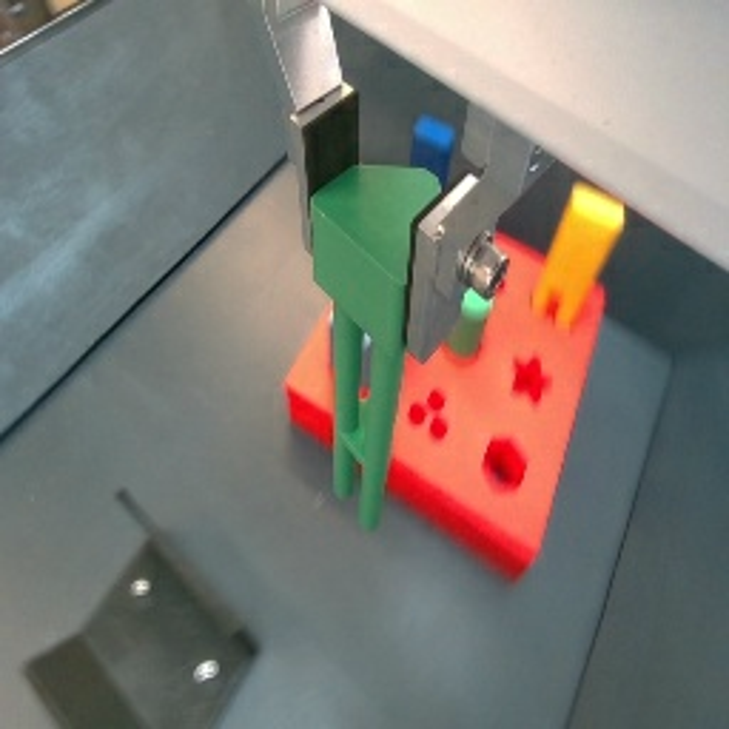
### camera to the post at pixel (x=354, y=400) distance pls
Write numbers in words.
Twenty centimetres

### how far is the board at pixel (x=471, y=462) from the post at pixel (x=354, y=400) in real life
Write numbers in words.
Nineteen centimetres

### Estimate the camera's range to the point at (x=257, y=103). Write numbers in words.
Fifty-seven centimetres

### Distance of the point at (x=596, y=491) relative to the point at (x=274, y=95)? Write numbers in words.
Fifty-two centimetres

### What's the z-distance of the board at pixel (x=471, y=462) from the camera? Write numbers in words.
Thirty-six centimetres

